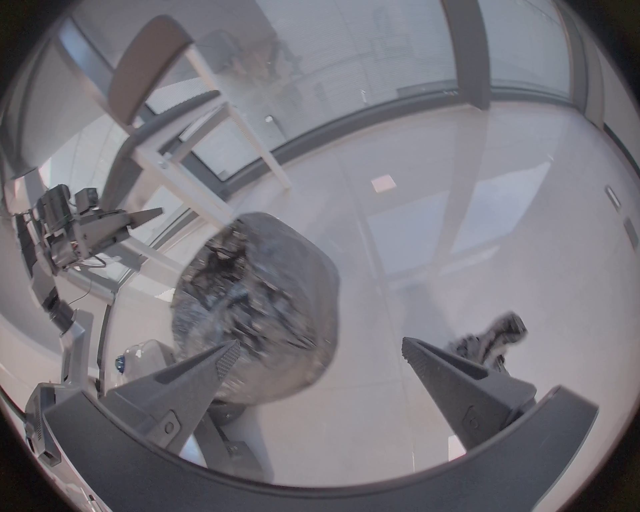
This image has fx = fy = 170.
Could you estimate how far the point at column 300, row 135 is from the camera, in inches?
28.6 inches, roughly.

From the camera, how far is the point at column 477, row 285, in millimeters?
It's 261 millimeters away.

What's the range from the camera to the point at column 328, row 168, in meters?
0.620 meters, roughly.

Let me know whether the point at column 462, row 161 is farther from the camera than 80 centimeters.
No.

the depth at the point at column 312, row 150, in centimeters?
I'd say 72.6 centimeters.

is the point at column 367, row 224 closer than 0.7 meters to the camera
Yes.

